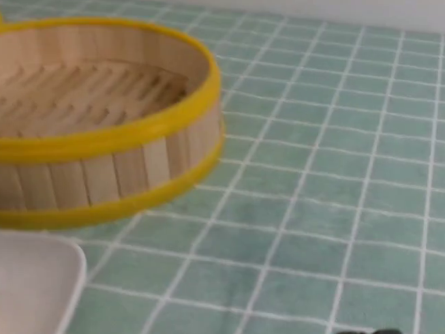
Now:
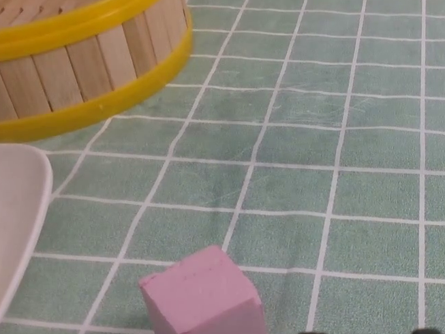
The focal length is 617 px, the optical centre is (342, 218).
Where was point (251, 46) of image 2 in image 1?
[274, 156]
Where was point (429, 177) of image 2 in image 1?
[426, 295]
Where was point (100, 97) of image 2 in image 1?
[135, 195]
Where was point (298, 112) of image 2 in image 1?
[311, 222]
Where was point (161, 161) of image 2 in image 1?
[182, 259]
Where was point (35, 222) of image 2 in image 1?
[67, 311]
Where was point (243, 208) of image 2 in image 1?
[253, 310]
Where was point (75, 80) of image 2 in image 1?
[115, 179]
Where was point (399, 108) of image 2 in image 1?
[404, 226]
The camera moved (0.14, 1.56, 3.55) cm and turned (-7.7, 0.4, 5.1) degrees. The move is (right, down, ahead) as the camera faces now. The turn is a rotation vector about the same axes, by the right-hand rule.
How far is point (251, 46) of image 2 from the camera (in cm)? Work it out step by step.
Match in image 1: (274, 156)
Lens distortion: small
With the camera's turn undone = (274, 156) rotated by (7.7, -0.4, -5.1) degrees = (259, 77)
Shift in y = 77 - 46 = 31 px
Pixels from centre = 77 - 218 = -141 px
Depth = (focal length * move down - pixels from centre * move ahead) / shift = (617 * 1.56 - (-141) * 3.55) / 31 = (962.52 - (-500.55)) / 31 = 1463.07 / 31 = 47.2 cm
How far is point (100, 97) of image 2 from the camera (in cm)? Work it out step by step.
Match in image 1: (135, 195)
Lens distortion: small
With the camera's turn undone = (135, 195) rotated by (7.7, -0.4, -5.1) degrees = (123, 130)
Shift in y = 130 - 97 = 33 px
Pixels from centre = 130 - 218 = -88 px
Depth = (focal length * move down - pixels from centre * move ahead) / shift = (617 * 1.56 - (-88) * 3.55) / 33 = (962.52 - (-312.4)) / 33 = 1274.92 / 33 = 38.6 cm
